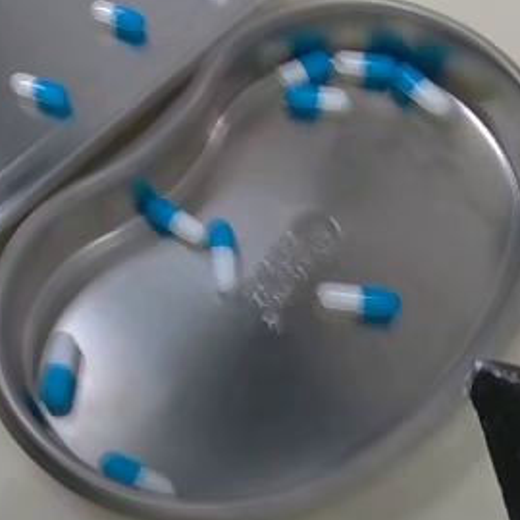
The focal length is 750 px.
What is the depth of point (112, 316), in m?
0.214
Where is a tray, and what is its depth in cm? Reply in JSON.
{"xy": [268, 401], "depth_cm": 20.0}
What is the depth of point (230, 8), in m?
0.233
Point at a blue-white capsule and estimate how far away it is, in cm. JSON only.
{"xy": [120, 467], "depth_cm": 18.5}
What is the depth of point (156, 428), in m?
0.197
